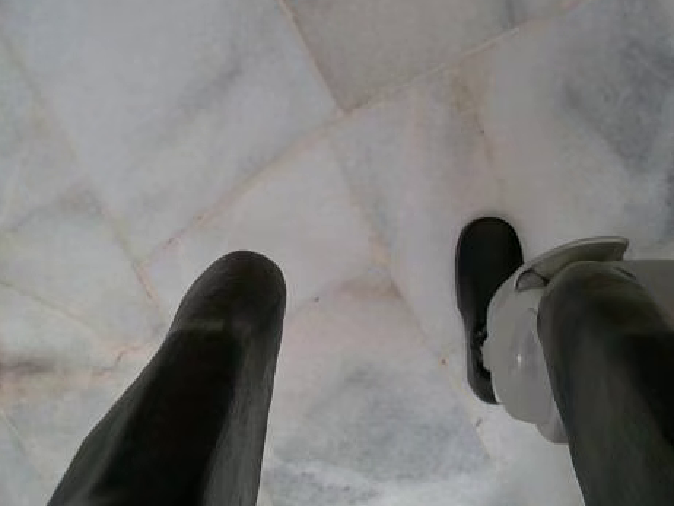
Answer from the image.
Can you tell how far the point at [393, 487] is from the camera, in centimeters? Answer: 64.8 cm
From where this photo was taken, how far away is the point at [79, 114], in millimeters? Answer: 683 mm
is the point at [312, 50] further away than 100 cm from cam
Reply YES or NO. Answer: NO
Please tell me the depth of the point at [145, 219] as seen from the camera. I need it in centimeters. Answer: 67.8 cm
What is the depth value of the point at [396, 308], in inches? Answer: 25.1 in
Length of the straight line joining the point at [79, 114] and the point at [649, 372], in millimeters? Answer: 717 mm
